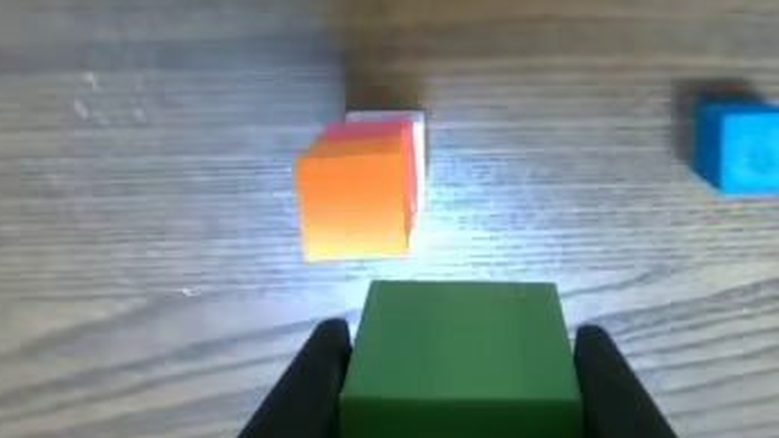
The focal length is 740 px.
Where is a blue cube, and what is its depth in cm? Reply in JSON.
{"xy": [748, 132], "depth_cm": 23.1}
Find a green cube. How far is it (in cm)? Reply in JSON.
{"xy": [461, 387], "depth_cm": 8.3}
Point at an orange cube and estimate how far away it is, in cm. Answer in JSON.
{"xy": [355, 172], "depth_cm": 18.2}
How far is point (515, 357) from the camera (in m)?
0.088
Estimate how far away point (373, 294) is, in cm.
9.9
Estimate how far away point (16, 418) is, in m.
0.272
